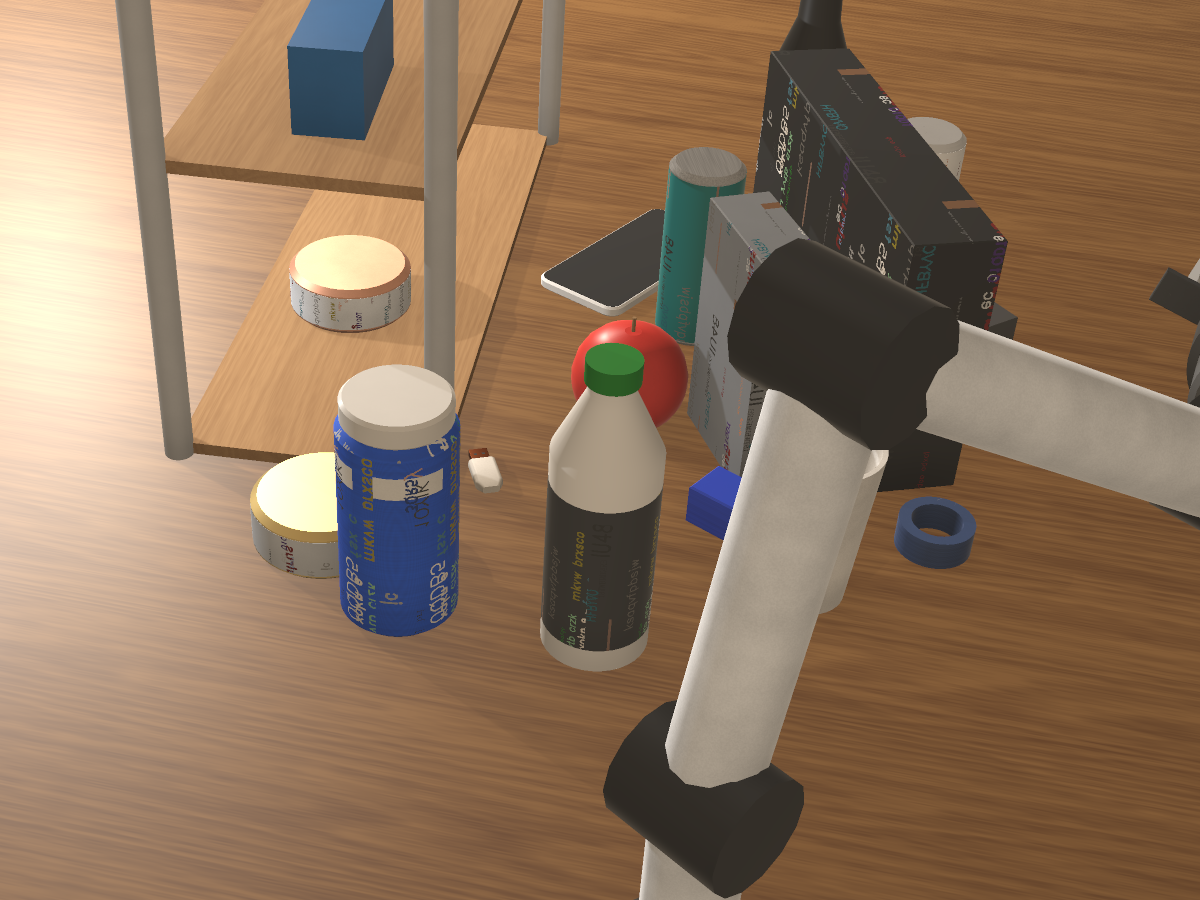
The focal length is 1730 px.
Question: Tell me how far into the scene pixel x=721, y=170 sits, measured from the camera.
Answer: The picture puts pixel x=721, y=170 at a depth of 116.6 cm.

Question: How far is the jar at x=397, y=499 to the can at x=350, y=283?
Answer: As the crow flies, the jar at x=397, y=499 to the can at x=350, y=283 is 32.7 cm.

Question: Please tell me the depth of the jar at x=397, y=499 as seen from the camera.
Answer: Measured from the camera, the jar at x=397, y=499 is 90.7 cm away.

